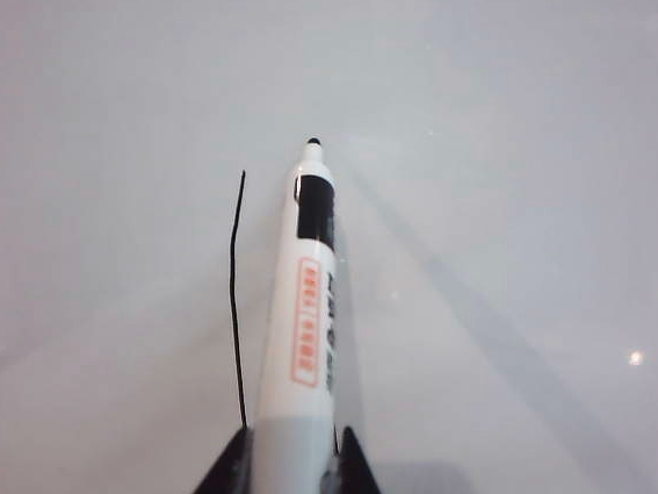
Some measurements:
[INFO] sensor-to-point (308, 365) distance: 10 centimeters
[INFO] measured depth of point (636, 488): 18 centimeters
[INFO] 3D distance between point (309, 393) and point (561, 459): 14 centimeters
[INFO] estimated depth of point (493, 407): 20 centimeters
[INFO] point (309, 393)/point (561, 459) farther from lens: point (561, 459)
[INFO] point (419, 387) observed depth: 21 centimeters
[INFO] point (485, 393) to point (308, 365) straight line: 12 centimeters
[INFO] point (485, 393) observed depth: 20 centimeters
